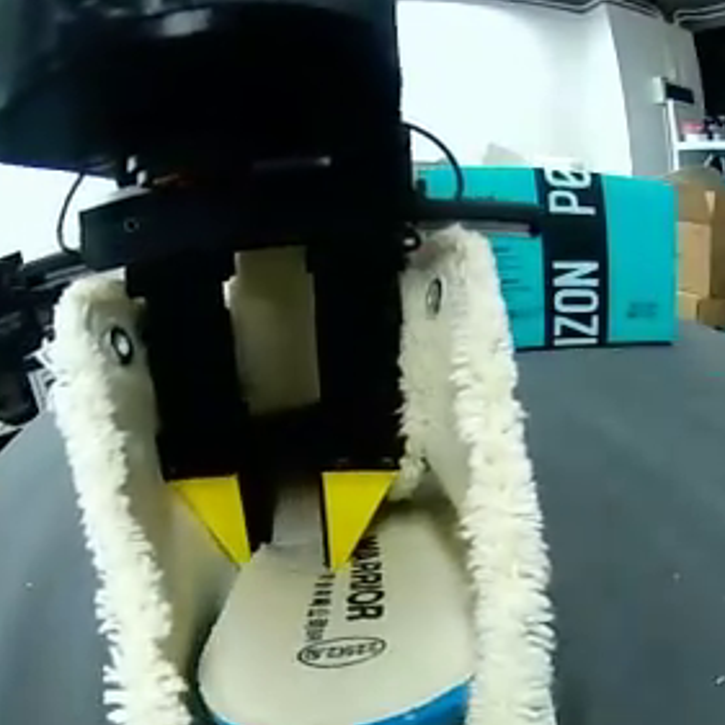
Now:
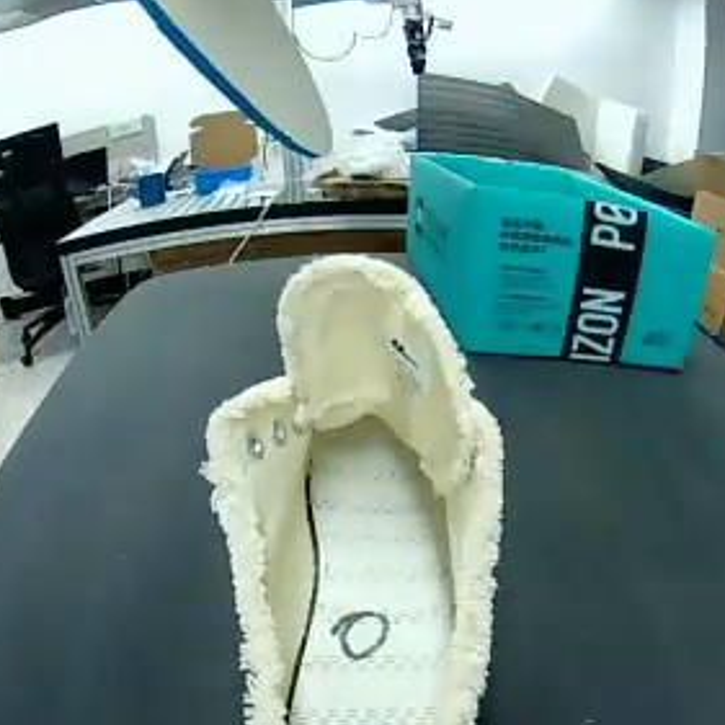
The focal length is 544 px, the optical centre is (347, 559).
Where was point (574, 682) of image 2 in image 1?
[679, 639]
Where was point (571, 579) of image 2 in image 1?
[629, 524]
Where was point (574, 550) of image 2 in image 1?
[621, 497]
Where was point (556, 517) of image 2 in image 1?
[587, 469]
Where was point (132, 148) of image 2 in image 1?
hidden
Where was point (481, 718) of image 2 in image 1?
[561, 713]
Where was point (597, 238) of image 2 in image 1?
[554, 205]
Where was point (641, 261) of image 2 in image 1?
[605, 226]
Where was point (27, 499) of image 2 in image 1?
out of view
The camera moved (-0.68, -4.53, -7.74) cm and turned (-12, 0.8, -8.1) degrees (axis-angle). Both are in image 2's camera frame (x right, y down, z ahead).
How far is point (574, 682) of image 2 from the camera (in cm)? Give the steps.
Match in image 1: (679, 639)
Lens distortion: too large to triangulate
Estimated depth ≈ 21.5 cm
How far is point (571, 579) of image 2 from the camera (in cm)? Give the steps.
Match in image 1: (629, 524)
Lens distortion: too large to triangulate
Estimated depth ≈ 25.4 cm
